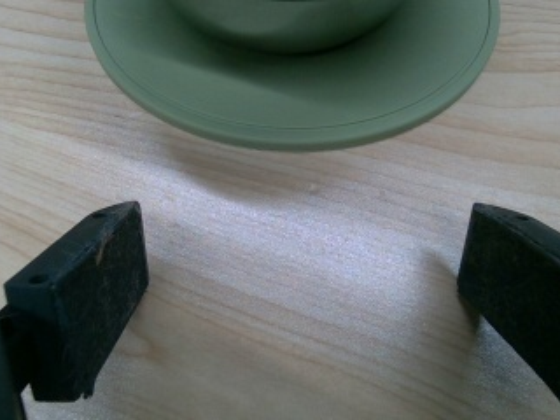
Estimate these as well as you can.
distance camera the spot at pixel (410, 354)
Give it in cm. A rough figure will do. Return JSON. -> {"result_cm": 9}
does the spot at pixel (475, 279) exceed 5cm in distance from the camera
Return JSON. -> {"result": true}
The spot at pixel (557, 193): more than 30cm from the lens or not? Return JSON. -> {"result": false}
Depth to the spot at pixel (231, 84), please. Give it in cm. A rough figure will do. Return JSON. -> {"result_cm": 13}
